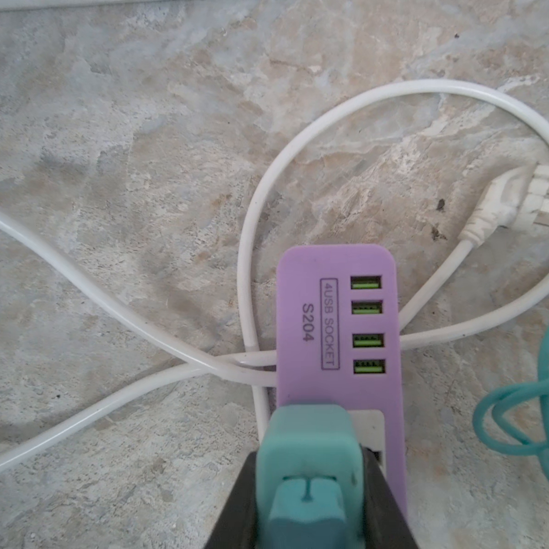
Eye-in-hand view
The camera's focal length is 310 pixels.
(1) Does the purple power strip fail to be nearer the camera than the teal plug?
Solution: yes
(2) If this photo were turned upside down, which would then appear lower in it: the teal plug or the purple power strip?
Solution: the purple power strip
(3) Leaving out the nearer of the purple power strip and the teal plug to the camera, is the purple power strip the one left?
Solution: yes
